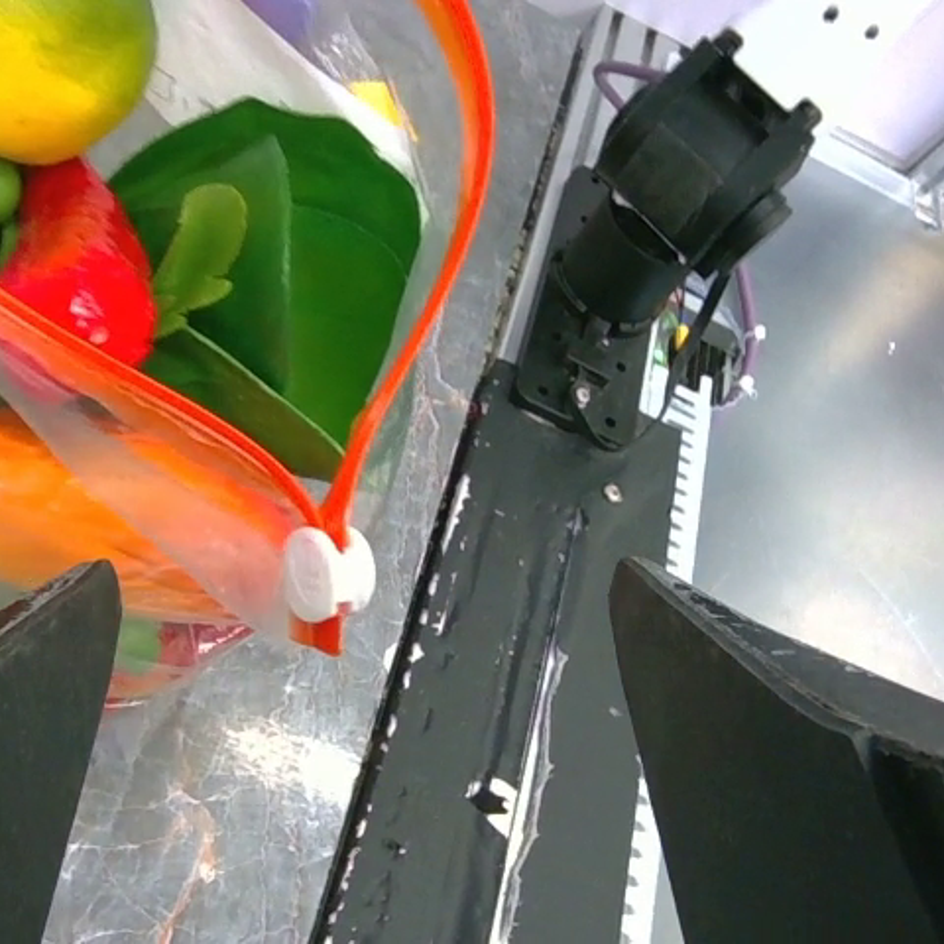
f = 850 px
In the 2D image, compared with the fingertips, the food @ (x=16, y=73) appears higher.
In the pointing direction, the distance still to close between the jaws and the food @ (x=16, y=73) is 8.8 centimetres.
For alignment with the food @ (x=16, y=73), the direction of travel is left.
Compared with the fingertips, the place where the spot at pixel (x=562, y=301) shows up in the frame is higher.
